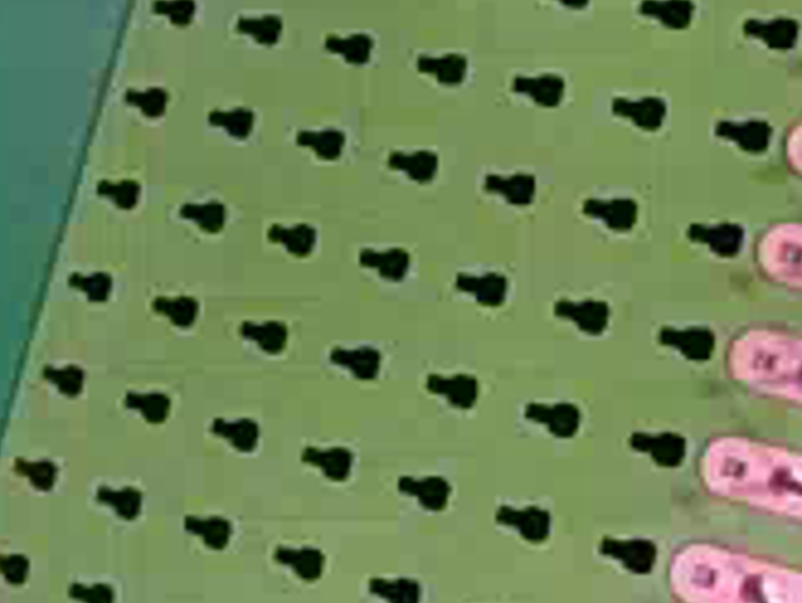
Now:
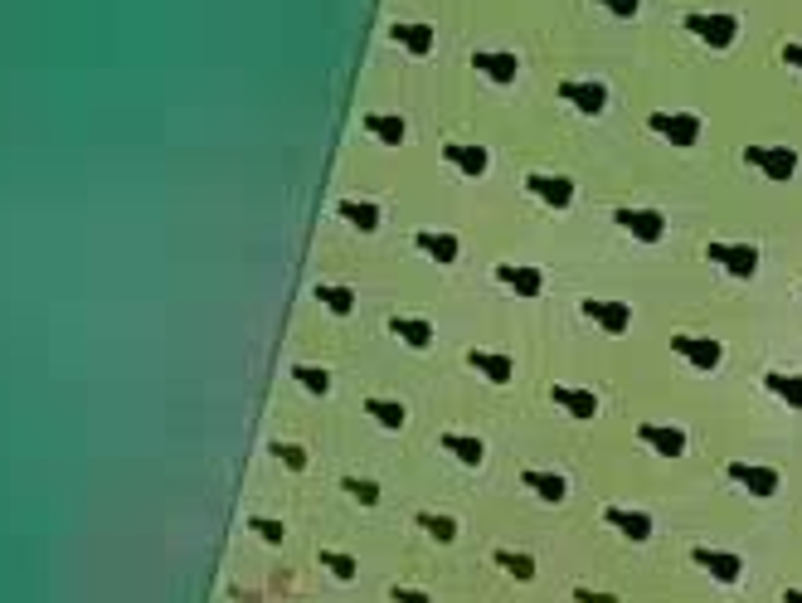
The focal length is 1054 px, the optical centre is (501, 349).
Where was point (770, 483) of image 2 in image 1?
out of view
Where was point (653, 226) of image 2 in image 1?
out of view
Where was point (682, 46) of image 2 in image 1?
[274, 580]
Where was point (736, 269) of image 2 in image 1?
out of view
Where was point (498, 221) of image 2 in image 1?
out of view
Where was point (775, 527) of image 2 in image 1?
out of view
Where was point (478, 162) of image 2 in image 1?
out of view
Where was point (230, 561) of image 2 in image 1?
out of view
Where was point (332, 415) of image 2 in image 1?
out of view
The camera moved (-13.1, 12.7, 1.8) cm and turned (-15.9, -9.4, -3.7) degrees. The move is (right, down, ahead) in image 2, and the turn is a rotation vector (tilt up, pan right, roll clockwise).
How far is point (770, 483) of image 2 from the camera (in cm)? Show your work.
In image 1: out of view, so can't triangulate
Depth ≈ 62.1 cm
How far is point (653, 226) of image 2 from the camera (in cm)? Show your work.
In image 1: out of view, so can't triangulate
Depth ≈ 62.2 cm
